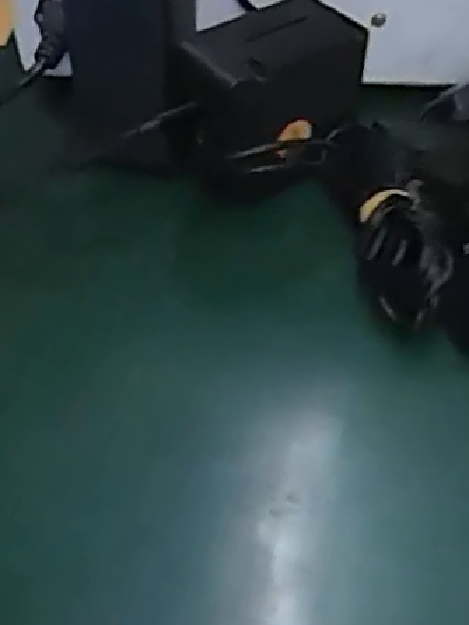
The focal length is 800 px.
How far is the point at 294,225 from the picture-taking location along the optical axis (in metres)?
0.385

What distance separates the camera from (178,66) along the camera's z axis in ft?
1.187

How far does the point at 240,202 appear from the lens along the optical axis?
39.4 cm

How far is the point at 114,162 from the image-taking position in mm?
403

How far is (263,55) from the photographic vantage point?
0.351 m

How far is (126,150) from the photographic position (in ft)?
1.304

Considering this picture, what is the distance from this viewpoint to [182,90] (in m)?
0.370
